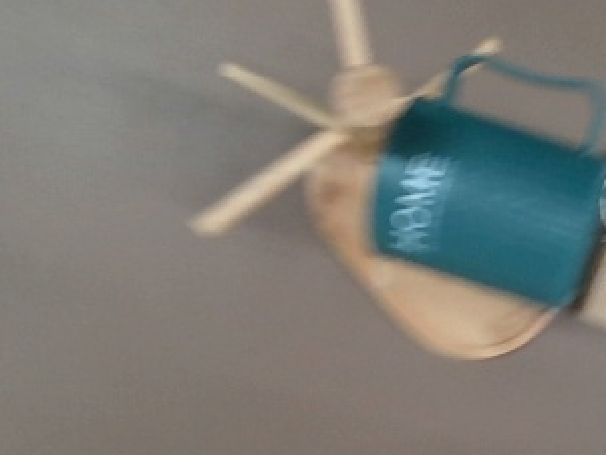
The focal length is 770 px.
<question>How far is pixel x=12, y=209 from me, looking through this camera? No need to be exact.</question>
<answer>Approximately 61 cm.</answer>
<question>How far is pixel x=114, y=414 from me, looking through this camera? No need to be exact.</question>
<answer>Approximately 60 cm.</answer>
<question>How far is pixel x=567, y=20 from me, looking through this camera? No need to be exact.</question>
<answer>Approximately 57 cm.</answer>
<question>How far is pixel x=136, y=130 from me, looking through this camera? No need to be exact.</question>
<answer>Approximately 60 cm.</answer>
